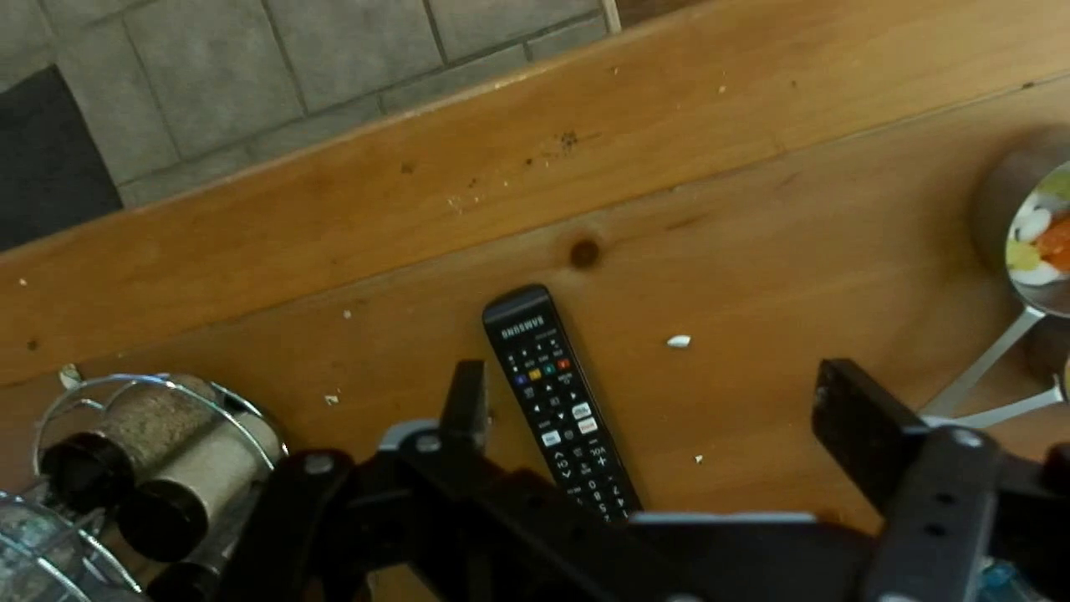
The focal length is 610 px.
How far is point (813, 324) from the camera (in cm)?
34.7
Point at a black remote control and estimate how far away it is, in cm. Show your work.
Pixel: (522, 320)
Opposite edges: (528, 422), (591, 394)
Apparent size = √((591 - 528)² + (422 - 394)²) = 69 px
Real size ≈ 4.1 cm
Distance = focal length × real size / apparent size = 610 × 4.1 / 69 = 36.2 cm
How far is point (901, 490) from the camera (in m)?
0.094
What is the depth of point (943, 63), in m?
0.302
